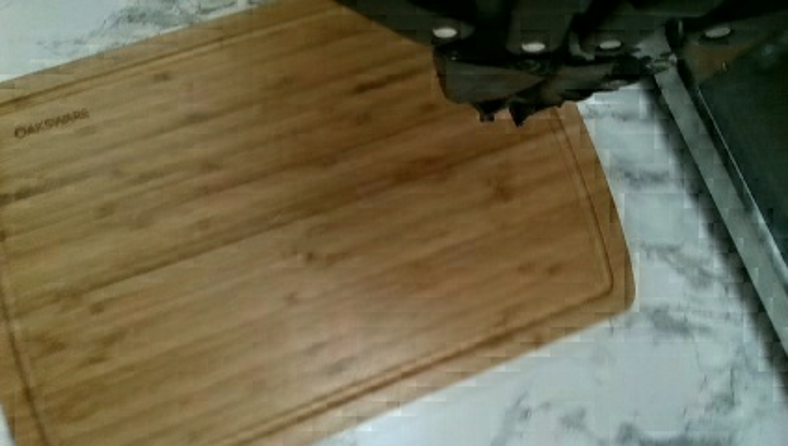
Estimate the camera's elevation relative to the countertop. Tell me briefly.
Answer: The camera is 396 millimeters above the countertop.
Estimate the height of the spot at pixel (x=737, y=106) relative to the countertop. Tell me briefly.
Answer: The spot at pixel (x=737, y=106) is 51 millimeters above the countertop.
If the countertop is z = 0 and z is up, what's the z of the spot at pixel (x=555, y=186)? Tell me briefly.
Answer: The spot at pixel (x=555, y=186) is 15 millimeters above the countertop.
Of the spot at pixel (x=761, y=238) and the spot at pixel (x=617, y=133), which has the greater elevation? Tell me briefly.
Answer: The one that's higher is the spot at pixel (x=761, y=238).
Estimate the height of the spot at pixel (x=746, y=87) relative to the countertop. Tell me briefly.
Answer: The spot at pixel (x=746, y=87) is 56 millimeters above the countertop.
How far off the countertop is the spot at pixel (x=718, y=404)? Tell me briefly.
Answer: Relative to the countertop, the height of the spot at pixel (x=718, y=404) is 0 millimeters.
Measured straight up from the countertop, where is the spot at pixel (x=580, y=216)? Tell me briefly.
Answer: The spot at pixel (x=580, y=216) is 15 millimeters above the countertop.
